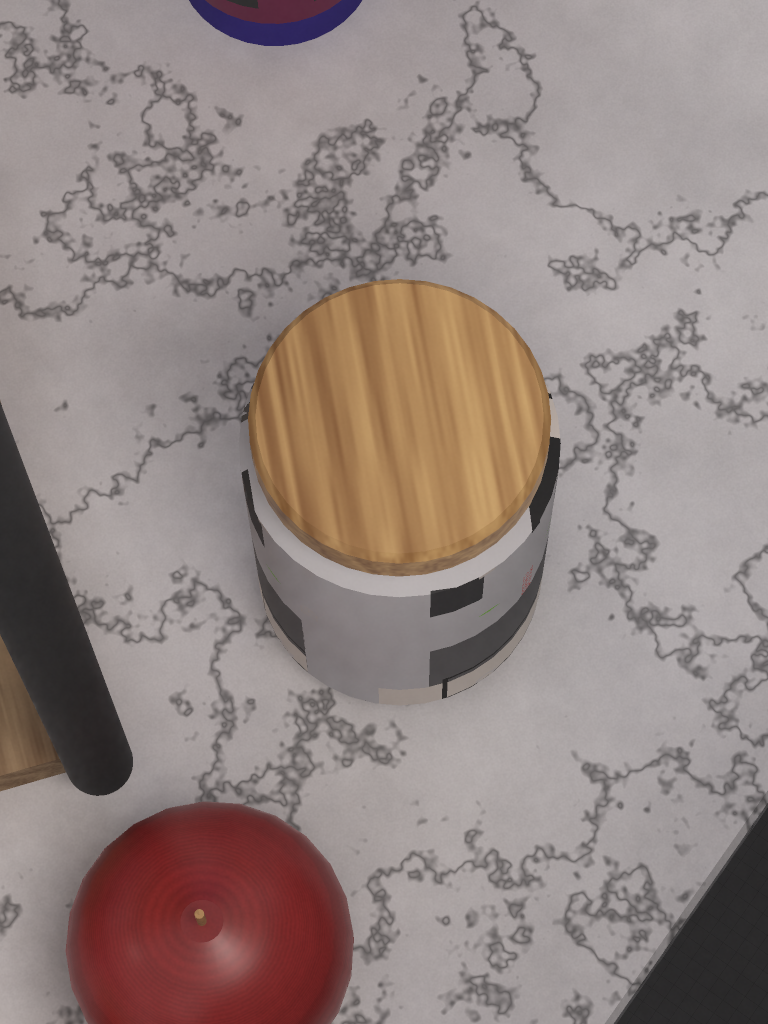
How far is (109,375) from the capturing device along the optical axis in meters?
0.879

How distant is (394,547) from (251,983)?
0.124 metres

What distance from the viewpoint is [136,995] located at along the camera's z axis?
2.472 feet

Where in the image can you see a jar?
[399, 489]

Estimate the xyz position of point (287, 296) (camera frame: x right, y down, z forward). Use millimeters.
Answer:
(-30, -66, 887)

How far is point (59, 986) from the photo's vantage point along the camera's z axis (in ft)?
2.689

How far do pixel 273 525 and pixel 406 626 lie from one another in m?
0.049

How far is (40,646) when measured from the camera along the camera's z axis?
2.256ft

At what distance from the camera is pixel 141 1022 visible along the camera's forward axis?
2.479 feet

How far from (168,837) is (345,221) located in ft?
0.730

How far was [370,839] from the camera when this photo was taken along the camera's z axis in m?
0.833

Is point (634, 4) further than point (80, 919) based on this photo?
Yes

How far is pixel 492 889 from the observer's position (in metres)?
0.828

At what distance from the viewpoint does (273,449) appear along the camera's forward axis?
2.387 feet

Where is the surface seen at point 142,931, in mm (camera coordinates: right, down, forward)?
(-63, 110, 754)

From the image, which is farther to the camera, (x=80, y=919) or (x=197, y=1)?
(x=197, y=1)

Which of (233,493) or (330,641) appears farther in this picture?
(233,493)

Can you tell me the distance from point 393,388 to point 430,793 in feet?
0.506
